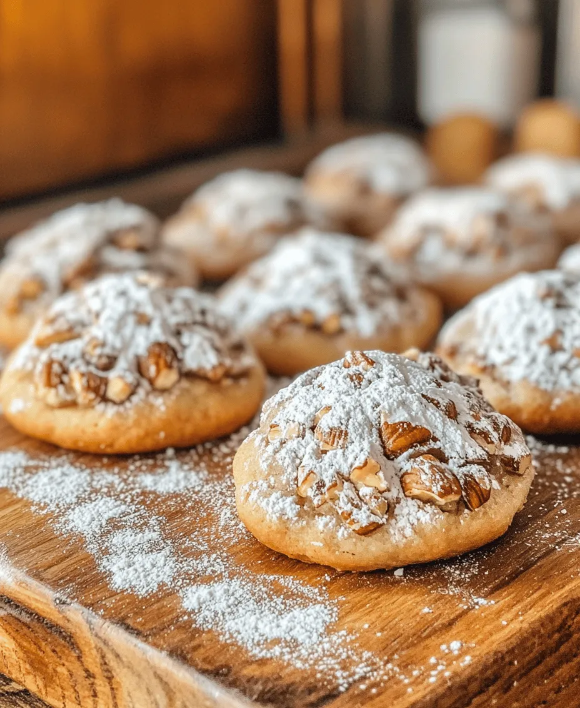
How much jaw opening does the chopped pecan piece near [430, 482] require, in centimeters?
1.0 cm

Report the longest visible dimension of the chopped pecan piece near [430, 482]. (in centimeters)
1.4 cm

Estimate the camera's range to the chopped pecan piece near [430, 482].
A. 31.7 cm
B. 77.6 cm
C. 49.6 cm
A

